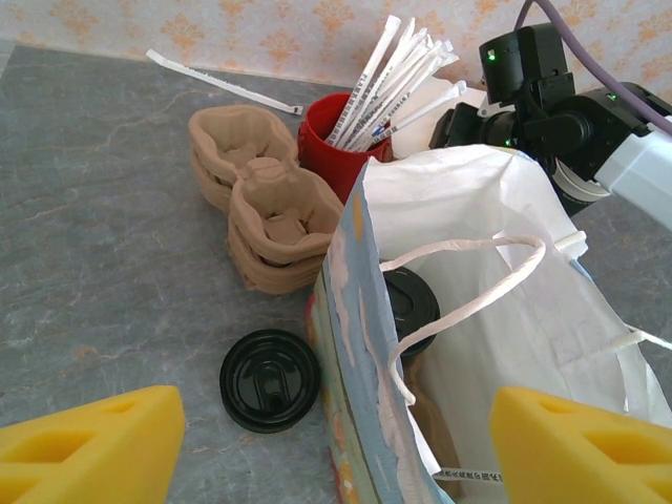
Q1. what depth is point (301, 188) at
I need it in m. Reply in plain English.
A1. The camera is separated from point (301, 188) by 0.436 m.

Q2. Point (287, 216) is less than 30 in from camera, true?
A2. Yes

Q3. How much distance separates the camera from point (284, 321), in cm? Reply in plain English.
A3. From the viewpoint of this photo, point (284, 321) is 45.8 cm away.

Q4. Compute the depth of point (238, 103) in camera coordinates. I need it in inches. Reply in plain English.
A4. Measured from the camera, point (238, 103) is 23.7 in away.

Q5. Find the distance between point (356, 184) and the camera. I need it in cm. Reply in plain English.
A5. The range from the camera to point (356, 184) is 24.4 cm.

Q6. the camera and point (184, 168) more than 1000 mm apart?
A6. No

